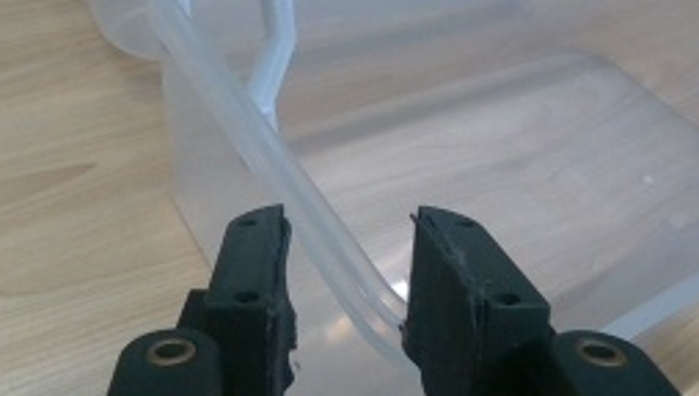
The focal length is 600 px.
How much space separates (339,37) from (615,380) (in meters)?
0.326

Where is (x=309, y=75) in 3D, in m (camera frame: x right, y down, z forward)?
(-0.023, -0.068, 0.338)

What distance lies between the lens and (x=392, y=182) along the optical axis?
294 mm

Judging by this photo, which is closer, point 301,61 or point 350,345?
point 350,345

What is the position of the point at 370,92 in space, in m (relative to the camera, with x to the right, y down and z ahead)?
(0.010, -0.058, 0.339)

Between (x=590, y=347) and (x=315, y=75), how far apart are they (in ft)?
0.925

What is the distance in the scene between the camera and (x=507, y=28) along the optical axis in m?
0.416

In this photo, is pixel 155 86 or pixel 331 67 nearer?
pixel 155 86

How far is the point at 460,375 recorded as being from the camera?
3.22 inches

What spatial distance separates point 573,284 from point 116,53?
0.258 meters

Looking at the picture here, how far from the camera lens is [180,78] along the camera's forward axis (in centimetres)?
21.2

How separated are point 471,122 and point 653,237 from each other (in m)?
0.108

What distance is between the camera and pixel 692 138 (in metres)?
0.372

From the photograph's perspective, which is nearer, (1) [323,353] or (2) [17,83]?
(1) [323,353]

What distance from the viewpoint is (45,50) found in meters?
0.306

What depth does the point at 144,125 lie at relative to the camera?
0.286 meters

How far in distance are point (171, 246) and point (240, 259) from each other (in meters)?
0.164

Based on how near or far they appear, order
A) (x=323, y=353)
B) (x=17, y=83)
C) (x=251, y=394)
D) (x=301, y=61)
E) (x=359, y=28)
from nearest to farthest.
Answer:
1. (x=251, y=394)
2. (x=323, y=353)
3. (x=17, y=83)
4. (x=301, y=61)
5. (x=359, y=28)

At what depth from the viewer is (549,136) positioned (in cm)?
34.5

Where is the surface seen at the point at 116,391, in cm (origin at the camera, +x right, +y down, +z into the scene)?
(-2.6, 2.1, 6.2)

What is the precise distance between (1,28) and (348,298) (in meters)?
0.284

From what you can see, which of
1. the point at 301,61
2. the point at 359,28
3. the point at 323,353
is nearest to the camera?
the point at 323,353

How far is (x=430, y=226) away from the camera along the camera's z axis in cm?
10.1
